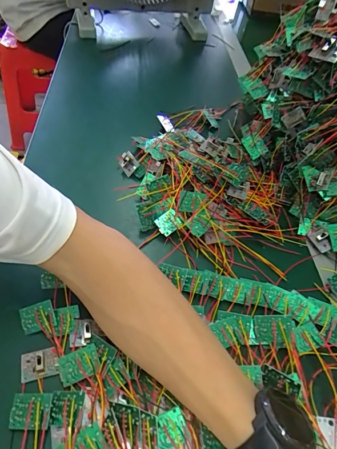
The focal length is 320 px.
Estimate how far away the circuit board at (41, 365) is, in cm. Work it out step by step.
Edges: (20, 369), (57, 360)
Real size ≈ 3.6 cm
Size in the image = √((57 - 20)² + (369 - 360)²) = 38 px
Depth = focal length · real size / size in the image = 320 · 3.6 / 38 = 30.3 cm
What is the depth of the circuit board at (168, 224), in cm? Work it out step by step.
Edges: (159, 231), (179, 216)
Real size ≈ 3.2 cm
Size in the image = √((179 - 159)² + (231 - 216)²) = 25 px
Depth = focal length · real size / size in the image = 320 · 3.2 / 25 = 41.0 cm
